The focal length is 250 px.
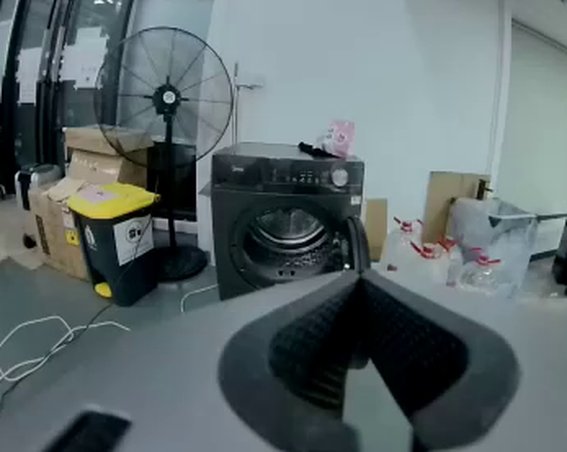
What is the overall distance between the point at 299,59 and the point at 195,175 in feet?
4.00

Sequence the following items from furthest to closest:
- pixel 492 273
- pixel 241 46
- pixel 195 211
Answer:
1. pixel 195 211
2. pixel 241 46
3. pixel 492 273

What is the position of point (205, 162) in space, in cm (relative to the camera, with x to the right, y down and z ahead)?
(-53.4, -40.2, 164.7)

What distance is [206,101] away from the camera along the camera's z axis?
1471 mm

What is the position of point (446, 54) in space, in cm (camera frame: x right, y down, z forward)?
(115.0, -122.0, 122.3)

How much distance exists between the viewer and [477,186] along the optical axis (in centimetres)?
156.7

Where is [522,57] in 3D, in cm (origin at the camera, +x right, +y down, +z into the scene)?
(218.9, -148.0, 122.3)

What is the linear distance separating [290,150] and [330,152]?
20.2 cm

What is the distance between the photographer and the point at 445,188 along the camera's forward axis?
5.267ft

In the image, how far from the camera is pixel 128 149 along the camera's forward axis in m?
1.49

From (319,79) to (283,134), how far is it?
438mm

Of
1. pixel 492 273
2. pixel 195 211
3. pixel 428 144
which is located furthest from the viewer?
pixel 195 211

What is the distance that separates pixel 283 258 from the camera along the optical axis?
1437 millimetres

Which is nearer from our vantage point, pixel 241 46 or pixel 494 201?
pixel 241 46

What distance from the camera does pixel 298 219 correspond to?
1.51 m

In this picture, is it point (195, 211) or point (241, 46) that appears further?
point (195, 211)

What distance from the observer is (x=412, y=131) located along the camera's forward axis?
1475 millimetres

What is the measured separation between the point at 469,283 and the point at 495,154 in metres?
1.16

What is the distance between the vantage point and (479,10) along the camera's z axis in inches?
40.46

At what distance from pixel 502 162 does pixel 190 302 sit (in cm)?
263.2

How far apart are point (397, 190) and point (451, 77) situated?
978 millimetres

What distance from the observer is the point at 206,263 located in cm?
178.5
